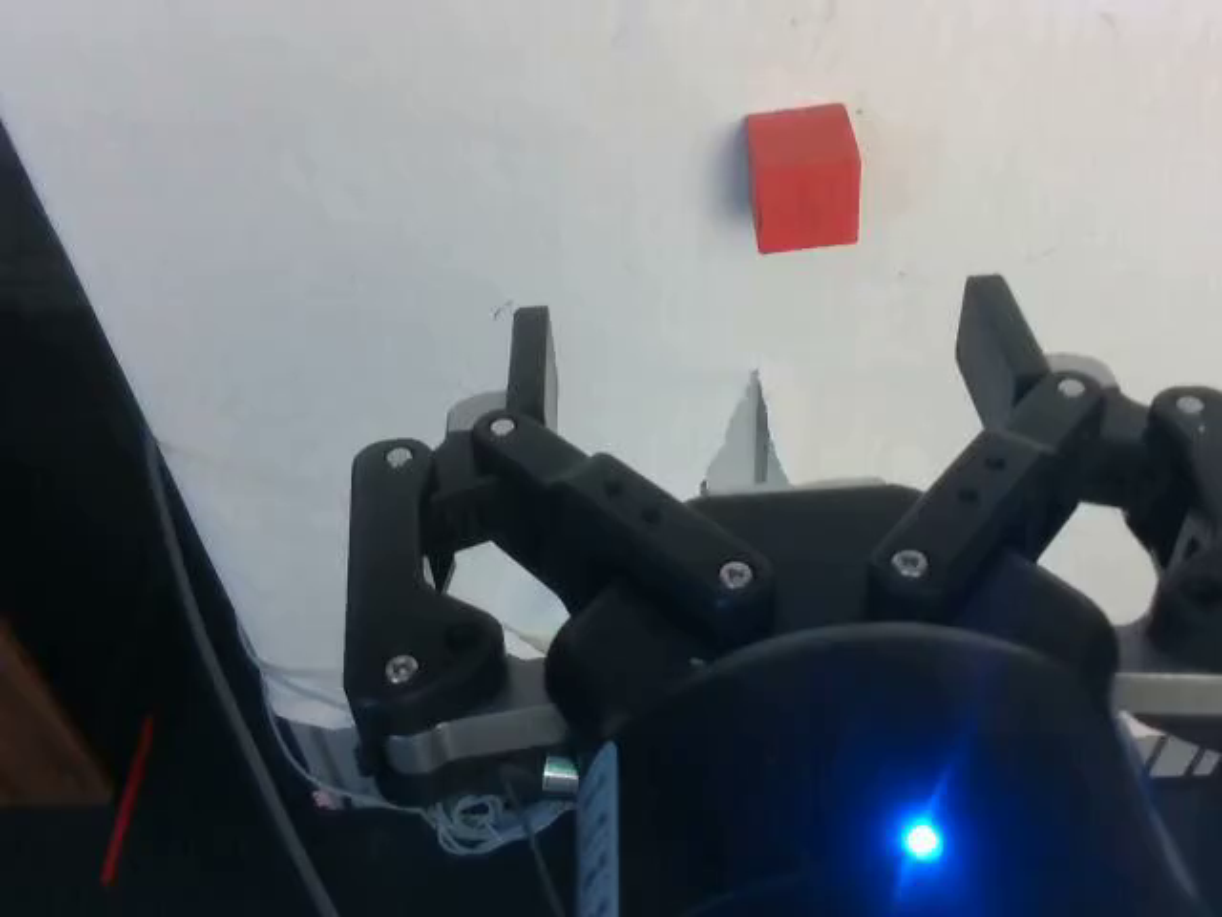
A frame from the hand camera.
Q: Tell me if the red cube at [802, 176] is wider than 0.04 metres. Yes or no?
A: Yes
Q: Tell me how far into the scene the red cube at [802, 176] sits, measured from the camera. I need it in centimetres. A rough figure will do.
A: 54 centimetres
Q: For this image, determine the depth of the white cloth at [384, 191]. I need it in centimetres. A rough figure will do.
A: 61 centimetres
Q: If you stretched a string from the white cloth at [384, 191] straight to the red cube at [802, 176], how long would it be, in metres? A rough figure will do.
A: 0.22 metres
